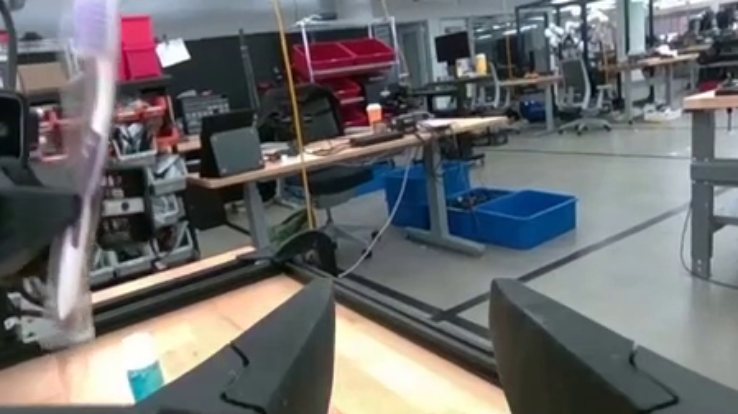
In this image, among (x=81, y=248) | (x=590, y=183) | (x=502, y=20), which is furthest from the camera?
(x=502, y=20)

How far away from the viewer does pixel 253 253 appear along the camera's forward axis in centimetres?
80.2

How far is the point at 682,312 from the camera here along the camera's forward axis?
2129 millimetres

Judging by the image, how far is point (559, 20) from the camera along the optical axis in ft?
19.281

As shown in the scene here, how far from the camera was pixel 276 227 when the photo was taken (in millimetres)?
3118

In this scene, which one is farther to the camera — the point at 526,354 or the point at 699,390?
the point at 526,354

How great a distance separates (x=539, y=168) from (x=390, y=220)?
2049 millimetres

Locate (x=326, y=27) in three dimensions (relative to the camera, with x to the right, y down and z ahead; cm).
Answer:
(-42.6, -178.4, 526.4)

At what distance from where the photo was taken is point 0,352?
0.589 meters

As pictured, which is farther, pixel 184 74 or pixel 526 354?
pixel 184 74

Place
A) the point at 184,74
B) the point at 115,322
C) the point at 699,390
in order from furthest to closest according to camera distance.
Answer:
1. the point at 184,74
2. the point at 115,322
3. the point at 699,390

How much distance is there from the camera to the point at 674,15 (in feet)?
18.310

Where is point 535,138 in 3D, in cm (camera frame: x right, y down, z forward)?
(186.1, -76.6, 599.8)

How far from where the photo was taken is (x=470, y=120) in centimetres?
302.5

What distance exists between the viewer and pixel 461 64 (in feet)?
17.866

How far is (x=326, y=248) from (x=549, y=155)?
486.1cm

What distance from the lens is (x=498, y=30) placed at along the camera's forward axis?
5.867 m

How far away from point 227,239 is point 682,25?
203.19 inches

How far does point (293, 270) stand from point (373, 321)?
0.649ft

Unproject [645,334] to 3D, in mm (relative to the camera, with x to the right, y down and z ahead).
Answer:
(1046, 483, 2020)

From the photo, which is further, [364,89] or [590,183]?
[364,89]

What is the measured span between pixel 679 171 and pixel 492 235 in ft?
6.784

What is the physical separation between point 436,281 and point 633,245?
1.098 m
